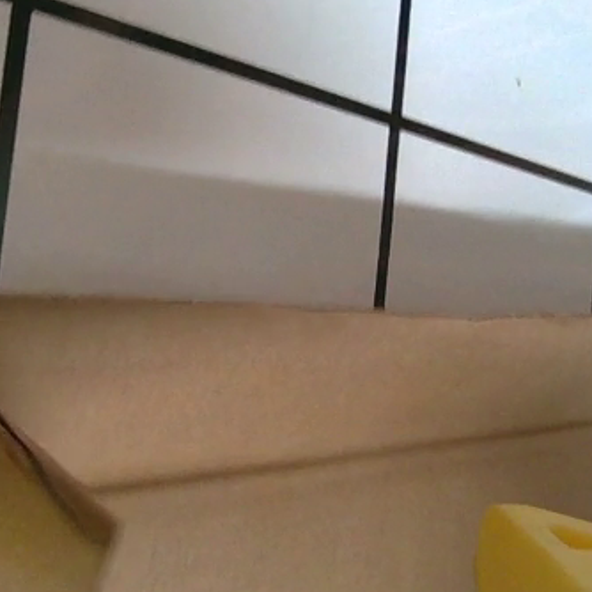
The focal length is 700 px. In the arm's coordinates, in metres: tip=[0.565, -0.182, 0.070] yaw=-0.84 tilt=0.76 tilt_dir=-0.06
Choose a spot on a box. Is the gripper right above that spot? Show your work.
Box: pixel (366, 440)
Spot straight below the gripper: (76, 464)
Gap right in the picture ≈ 0.077 m
Gap up in the picture ≈ -0.003 m
Picture right, in the arm's axes = (cos(yaw), sin(yaw)) = (cos(-0.84), sin(-0.84)) = (0.667, -0.745)
Picture up, in the arm's axes = (-sin(yaw), cos(yaw)) = (0.745, 0.667)
Move = gap right × picture right + gap up × picture up = 0.077 × (0.667, -0.745) + (-0.003) × (0.745, 0.667) = (0.049, -0.059) m
Goal = tip + move = (0.565, -0.182) + (0.049, -0.059) = (0.614, -0.241) m
Length of the move = √(0.049² + (-0.059)²) = 0.077 m
Lined up (within 0.02 m)? 0.077 ≥ 0.02, so no
